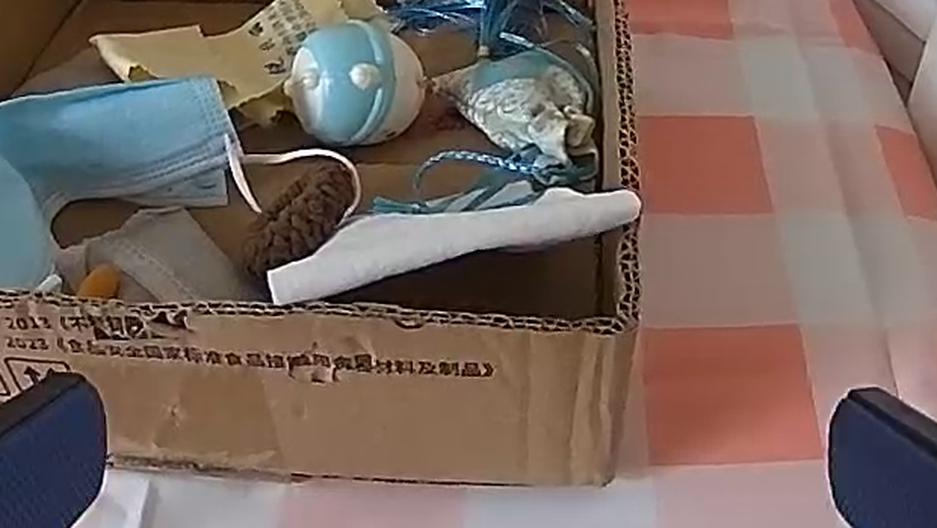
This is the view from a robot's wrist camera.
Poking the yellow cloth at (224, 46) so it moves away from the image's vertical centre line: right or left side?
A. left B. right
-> B
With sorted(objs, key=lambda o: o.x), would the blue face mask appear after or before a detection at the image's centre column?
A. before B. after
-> A
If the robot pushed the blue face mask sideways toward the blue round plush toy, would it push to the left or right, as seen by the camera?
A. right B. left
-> A
